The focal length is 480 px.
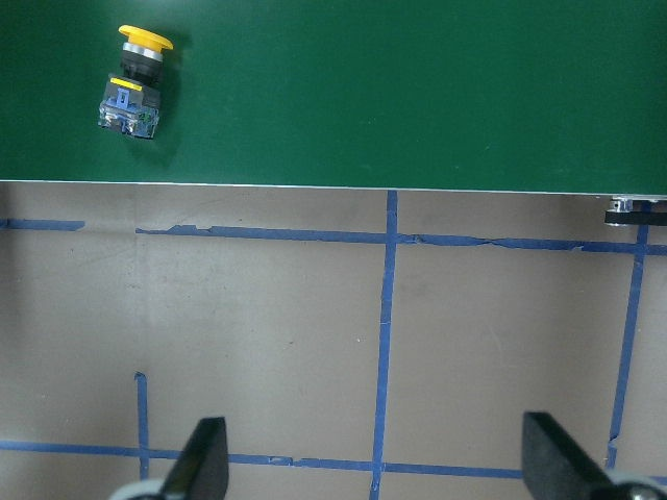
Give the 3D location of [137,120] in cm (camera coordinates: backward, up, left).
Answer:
(-35.8, 9.8, 14.7)

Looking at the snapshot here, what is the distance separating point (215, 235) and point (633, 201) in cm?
37.1

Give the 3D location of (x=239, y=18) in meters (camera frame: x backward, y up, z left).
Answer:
(-0.371, 0.179, 0.073)

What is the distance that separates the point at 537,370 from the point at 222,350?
0.313 m

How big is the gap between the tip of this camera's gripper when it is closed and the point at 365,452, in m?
0.370

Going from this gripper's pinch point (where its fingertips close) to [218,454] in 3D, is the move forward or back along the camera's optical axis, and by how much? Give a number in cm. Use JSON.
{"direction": "back", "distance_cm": 2.6}

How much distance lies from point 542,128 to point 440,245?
0.139 m

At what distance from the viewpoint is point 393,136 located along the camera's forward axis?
14.85 inches

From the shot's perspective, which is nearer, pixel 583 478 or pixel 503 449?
pixel 583 478

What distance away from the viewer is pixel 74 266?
0.475 metres

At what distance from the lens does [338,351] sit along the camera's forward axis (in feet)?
1.580

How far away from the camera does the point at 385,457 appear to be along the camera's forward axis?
49.9 cm

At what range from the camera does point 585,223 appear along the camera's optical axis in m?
0.452

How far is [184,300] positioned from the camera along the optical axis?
18.78 inches

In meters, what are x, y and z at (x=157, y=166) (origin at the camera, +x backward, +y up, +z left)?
(-0.386, 0.068, 0.141)

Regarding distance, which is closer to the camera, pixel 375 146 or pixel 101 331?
pixel 375 146

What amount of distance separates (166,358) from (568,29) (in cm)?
46.0

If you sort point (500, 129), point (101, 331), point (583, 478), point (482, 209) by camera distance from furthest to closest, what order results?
point (101, 331)
point (482, 209)
point (500, 129)
point (583, 478)

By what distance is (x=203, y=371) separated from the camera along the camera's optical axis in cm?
48.8

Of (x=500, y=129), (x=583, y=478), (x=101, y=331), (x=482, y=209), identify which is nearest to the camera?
(x=583, y=478)

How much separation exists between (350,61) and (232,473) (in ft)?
1.373

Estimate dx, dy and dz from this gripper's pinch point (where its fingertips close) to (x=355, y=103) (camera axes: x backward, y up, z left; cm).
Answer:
(-21.5, 17.3, -0.4)

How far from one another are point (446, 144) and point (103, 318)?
367mm

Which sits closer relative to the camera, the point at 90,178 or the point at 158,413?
the point at 90,178

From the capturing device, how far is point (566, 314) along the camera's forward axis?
0.468 m

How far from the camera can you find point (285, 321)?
47.8 centimetres

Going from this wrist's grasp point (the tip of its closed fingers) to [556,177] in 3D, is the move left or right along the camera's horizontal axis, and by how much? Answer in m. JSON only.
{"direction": "right", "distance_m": 0.160}
